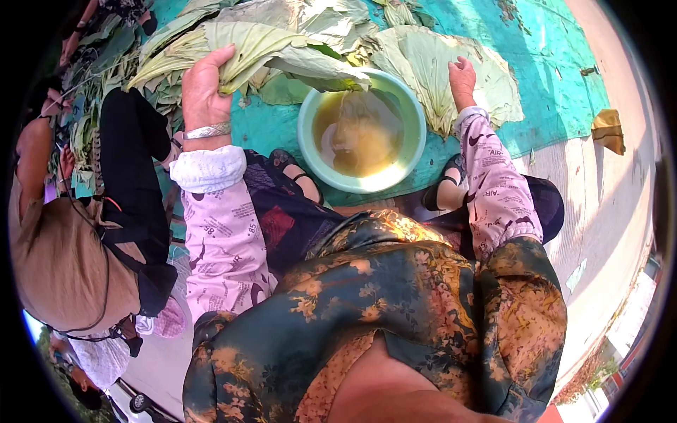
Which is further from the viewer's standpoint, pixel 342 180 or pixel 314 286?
pixel 342 180

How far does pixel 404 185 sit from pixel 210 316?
2.012 ft

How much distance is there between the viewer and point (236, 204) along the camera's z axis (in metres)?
0.243

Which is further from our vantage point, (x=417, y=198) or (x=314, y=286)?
(x=417, y=198)

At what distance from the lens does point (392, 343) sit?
168 millimetres

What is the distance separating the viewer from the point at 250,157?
29.9cm

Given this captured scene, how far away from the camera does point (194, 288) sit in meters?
0.228

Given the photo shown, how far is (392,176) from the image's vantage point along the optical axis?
1.875ft

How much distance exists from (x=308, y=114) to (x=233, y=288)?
488 mm

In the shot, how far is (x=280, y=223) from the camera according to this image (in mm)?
329

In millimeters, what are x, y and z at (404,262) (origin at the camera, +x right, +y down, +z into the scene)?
(71, 57, 224)

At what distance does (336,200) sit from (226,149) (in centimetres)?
50.3

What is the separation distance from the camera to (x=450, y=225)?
1.229 feet

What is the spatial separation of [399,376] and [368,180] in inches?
19.98

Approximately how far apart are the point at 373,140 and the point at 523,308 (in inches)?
22.87

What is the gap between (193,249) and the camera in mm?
221

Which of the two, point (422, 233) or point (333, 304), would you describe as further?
point (422, 233)

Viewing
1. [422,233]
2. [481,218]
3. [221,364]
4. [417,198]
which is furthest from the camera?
[417,198]

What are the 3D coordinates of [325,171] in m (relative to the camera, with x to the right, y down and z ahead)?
(-0.040, -0.106, 0.591)

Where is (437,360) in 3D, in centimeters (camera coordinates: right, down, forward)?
(8.6, 13.2, 14.2)

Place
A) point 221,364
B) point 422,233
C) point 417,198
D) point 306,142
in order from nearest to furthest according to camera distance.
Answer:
point 221,364 → point 422,233 → point 306,142 → point 417,198

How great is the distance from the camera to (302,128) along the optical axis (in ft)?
1.834

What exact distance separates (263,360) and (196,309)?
0.383 feet
